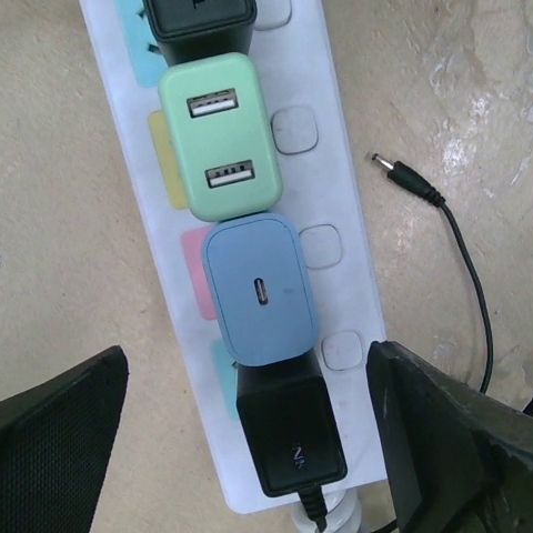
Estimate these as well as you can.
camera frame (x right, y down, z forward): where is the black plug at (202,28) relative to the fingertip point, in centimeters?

(-1.1, -8.2, -3.5)

